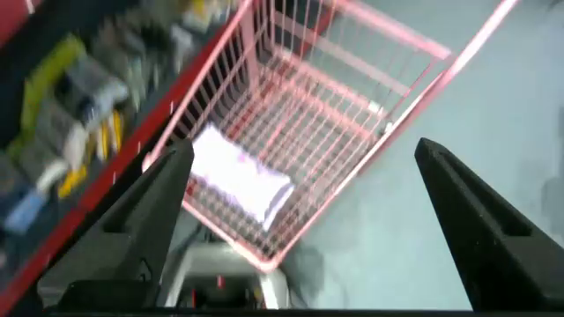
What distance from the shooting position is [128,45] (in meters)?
0.843

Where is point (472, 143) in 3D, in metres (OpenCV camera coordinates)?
(0.792, -0.068, 1.167)

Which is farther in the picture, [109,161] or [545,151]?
[545,151]

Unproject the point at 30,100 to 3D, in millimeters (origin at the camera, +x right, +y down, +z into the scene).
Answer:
(-662, -161, 803)

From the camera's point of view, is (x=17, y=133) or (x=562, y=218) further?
(x=562, y=218)

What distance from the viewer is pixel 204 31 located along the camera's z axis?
2.809 ft

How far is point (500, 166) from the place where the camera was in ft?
3.763

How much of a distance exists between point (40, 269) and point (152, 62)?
0.683 metres

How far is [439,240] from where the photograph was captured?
3.559 ft

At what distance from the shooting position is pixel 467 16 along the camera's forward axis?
51.60 inches

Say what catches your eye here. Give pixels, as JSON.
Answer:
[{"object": "pink cart", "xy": [387, 40]}]

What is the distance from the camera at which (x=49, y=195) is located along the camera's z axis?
0.832 metres

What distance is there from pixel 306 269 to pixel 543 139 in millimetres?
1069

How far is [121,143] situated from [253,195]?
0.495 metres

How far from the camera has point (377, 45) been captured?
1.284m

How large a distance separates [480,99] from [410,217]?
577 mm

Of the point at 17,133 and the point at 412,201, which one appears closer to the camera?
the point at 17,133

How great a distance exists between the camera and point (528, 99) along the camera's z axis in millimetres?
1176
